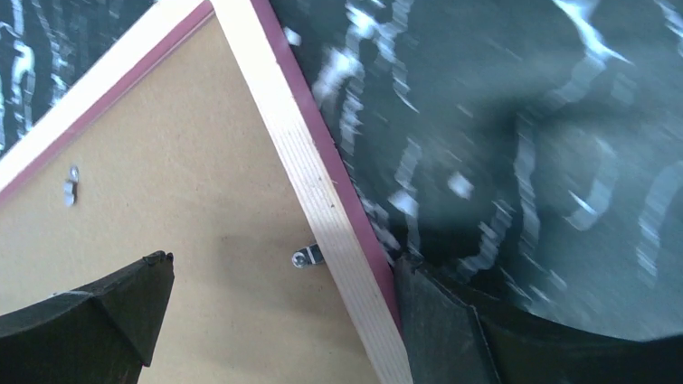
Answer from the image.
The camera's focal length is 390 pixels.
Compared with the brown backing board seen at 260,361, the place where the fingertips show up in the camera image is higher.
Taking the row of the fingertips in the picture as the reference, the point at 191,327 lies below it.
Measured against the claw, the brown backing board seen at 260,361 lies left.
